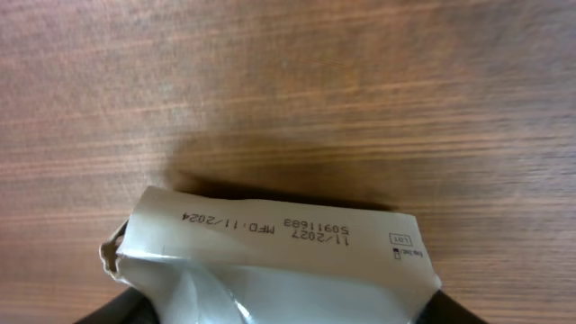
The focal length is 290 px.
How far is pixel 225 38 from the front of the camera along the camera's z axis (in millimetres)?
59

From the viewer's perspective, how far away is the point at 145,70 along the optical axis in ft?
0.210

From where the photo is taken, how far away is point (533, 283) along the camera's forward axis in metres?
0.091

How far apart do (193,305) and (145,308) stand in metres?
0.010

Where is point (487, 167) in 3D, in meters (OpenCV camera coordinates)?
(0.048, 0.002, 0.069)

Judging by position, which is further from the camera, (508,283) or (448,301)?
(508,283)

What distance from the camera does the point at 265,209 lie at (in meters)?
0.073

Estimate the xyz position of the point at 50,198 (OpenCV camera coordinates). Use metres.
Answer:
(-0.073, 0.012, 0.090)

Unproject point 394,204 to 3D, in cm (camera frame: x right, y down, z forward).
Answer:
(2.9, 1.2, 7.9)

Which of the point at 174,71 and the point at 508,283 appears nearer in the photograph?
the point at 174,71

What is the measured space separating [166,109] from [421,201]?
6.9 cm

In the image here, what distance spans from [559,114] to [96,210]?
0.123m

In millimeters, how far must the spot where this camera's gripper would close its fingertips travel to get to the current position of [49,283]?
102

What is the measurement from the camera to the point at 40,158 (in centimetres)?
8.2

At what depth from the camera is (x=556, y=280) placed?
8.9 centimetres

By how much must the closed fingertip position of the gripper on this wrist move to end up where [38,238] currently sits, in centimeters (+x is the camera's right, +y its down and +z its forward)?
(-8.7, -0.8, 0.8)

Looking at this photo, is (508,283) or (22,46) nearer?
(22,46)

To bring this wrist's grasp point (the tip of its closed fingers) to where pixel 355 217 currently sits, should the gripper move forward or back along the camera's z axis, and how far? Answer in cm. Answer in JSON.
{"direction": "back", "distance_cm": 2.1}

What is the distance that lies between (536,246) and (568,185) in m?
0.022

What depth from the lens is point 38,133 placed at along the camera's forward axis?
0.077m

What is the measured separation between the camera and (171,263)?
0.207ft

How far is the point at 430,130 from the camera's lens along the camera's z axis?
66mm

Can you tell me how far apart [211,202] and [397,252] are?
0.046m

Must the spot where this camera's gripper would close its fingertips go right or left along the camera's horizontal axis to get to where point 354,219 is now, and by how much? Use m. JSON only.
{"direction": "right", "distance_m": 0.017}
